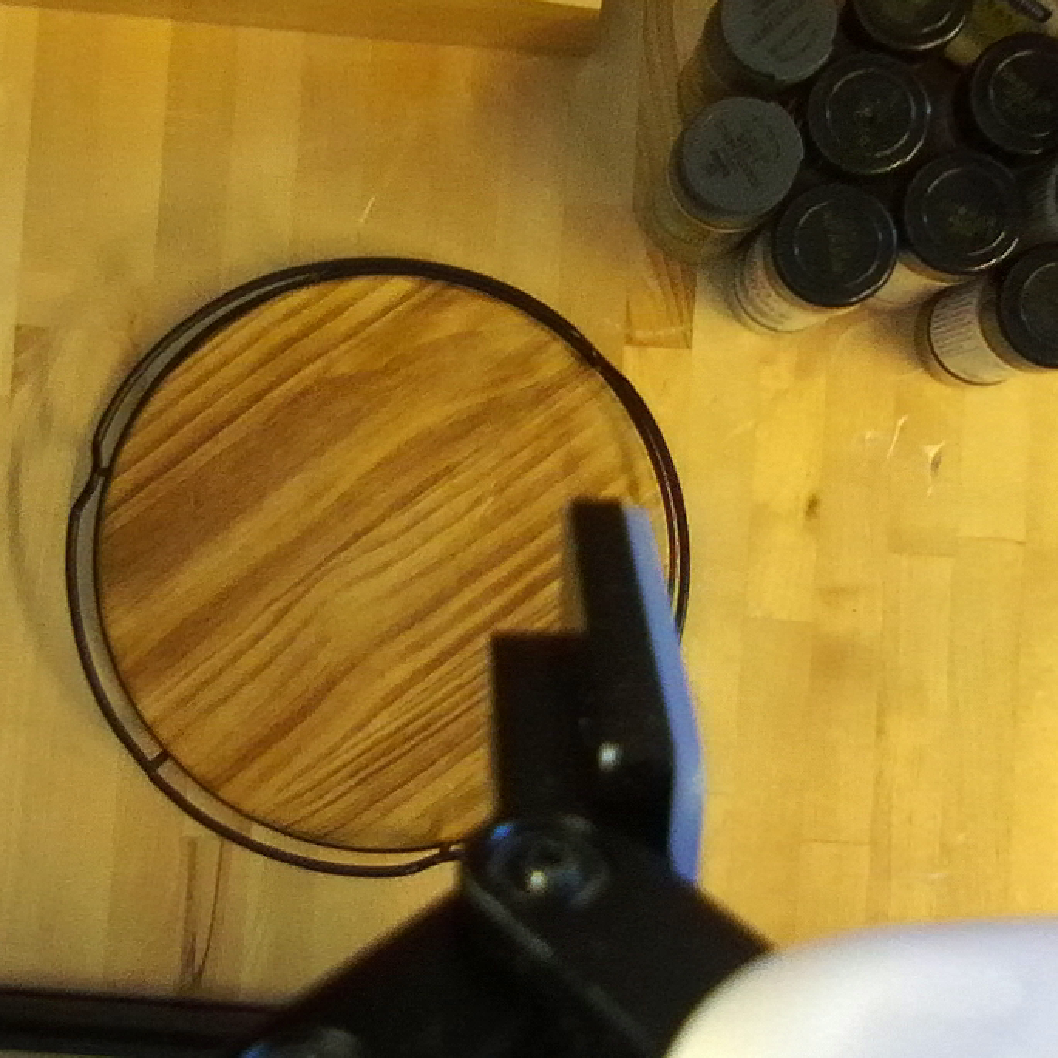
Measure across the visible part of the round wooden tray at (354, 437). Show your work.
Actual size ≈ 24.5 cm
Edge pixels: (147, 770), (562, 318)
Apparent size = √((562 - 147)² + (770 - 318)²) = 614 px
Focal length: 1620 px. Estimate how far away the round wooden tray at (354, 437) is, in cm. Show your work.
Depth = focal length × actual size / apparent size = 1620 × 24.5 / 614 = 64.6 cm
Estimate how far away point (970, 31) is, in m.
0.582
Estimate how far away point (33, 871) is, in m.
0.671
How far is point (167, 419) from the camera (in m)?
0.651
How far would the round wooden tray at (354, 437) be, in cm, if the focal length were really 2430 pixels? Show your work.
Depth = focal length × actual size / apparent size = 2430 × 24.5 / 614 = 97.0 cm
